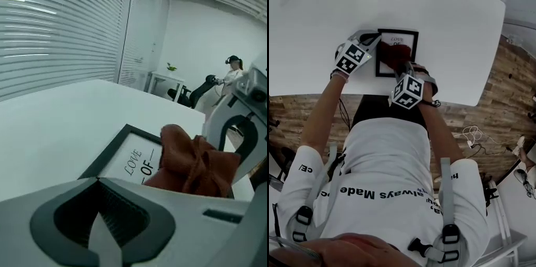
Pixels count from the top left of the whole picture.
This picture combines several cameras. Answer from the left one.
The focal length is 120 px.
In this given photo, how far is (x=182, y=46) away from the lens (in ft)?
6.670

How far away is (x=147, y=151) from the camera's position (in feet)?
0.640

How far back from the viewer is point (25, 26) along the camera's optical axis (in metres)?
0.154

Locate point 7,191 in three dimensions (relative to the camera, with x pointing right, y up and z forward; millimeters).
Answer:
(-126, -67, 74)

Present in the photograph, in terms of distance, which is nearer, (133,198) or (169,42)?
(133,198)

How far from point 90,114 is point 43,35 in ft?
1.002

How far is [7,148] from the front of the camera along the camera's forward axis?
0.111 m

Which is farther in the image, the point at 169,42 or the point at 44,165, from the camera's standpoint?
the point at 169,42

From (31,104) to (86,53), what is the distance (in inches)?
14.58

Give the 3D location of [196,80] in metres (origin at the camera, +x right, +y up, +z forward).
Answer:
(1.317, 1.020, 2.242)

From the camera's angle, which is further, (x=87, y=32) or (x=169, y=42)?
(x=169, y=42)

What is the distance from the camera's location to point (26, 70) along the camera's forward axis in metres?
0.230

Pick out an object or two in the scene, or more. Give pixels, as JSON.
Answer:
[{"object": "cloth", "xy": [194, 162]}]

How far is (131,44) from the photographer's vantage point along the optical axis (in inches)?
30.67

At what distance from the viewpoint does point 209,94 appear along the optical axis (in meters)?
2.117

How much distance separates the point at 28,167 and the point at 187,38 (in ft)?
9.649

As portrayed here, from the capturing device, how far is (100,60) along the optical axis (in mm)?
557

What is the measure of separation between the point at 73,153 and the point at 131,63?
0.983m
